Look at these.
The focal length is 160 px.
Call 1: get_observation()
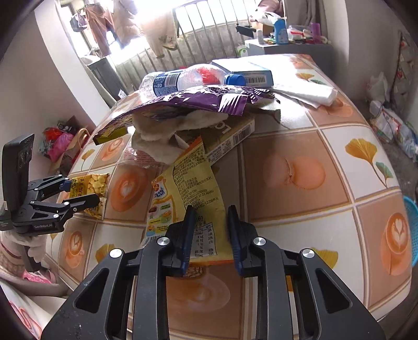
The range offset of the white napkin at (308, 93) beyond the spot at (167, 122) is 5.9 centimeters.
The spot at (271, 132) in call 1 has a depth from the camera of 17.9 centimeters.
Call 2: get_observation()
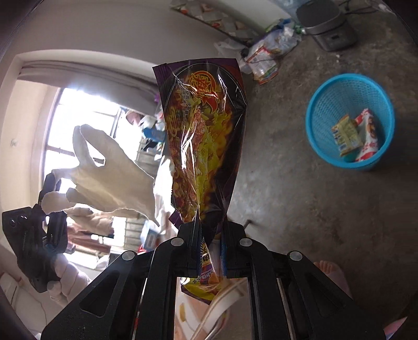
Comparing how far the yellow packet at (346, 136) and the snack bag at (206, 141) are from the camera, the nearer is the snack bag.
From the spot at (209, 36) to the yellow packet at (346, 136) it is 130.3 centimeters.
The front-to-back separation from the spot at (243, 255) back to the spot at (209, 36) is 92.7 centimeters.
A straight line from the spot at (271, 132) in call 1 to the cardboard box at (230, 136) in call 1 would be 5.6 centimeters long.
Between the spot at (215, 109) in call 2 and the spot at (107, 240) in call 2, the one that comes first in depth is the spot at (215, 109) in call 2.
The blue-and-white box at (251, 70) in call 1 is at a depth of 20.4 centimeters.
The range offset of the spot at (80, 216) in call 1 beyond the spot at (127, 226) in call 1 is 3.2 centimeters.
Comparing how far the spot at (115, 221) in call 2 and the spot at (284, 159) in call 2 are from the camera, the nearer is the spot at (284, 159) in call 2.
